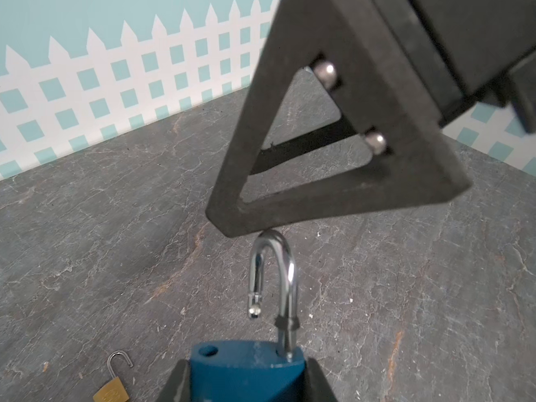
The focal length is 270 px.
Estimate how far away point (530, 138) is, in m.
0.476
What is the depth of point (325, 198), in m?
0.088
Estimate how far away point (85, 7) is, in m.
0.436
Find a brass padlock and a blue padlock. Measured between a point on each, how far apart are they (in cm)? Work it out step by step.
Brass padlock: pixel (112, 397), depth: about 24.9 cm
Blue padlock: pixel (247, 375), depth: about 8.3 cm
Difference in the image plane: about 16.1 cm
Depth difference = 24.9 - 8.3 = 16.6 cm
Distance = sqrt(difference in the image plane^2 + depth difference^2) = sqrt(16.1^2 + 16.6^2) = 23.1 cm
